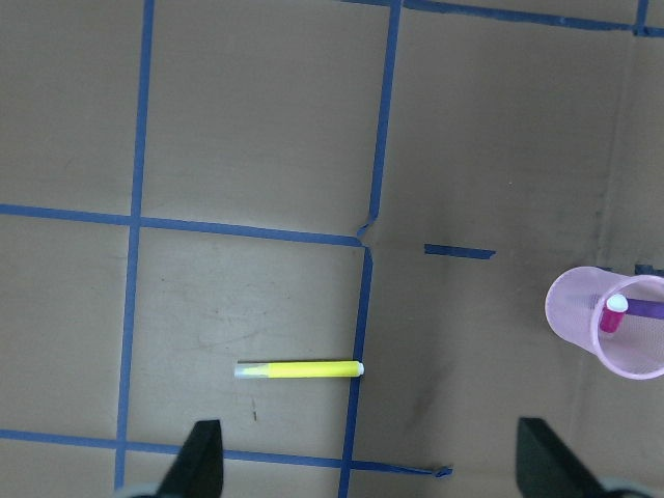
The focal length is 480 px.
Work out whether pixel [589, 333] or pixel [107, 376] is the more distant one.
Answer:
pixel [107, 376]
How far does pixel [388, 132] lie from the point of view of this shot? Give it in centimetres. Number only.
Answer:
48.3
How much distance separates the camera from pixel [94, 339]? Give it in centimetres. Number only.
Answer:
49.6
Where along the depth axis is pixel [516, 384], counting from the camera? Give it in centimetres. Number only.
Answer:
51.0
